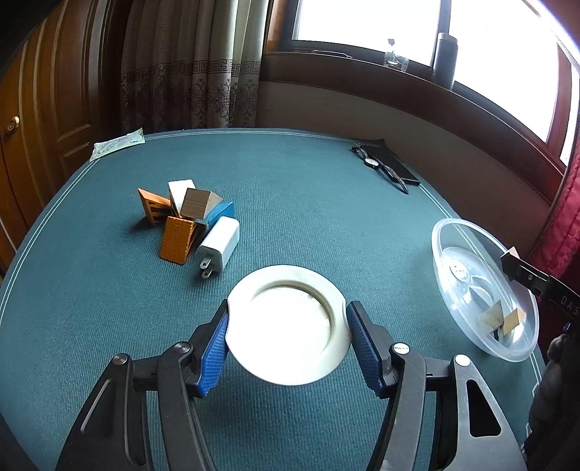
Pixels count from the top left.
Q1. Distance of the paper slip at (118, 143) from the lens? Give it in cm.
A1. 37.5 cm

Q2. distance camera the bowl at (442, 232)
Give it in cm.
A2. 24.7 cm

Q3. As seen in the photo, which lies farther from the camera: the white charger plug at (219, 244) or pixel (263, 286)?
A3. the white charger plug at (219, 244)

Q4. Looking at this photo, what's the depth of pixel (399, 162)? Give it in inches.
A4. 18.0 in

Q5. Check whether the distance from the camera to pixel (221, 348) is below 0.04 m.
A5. nope

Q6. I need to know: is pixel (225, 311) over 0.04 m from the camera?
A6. yep

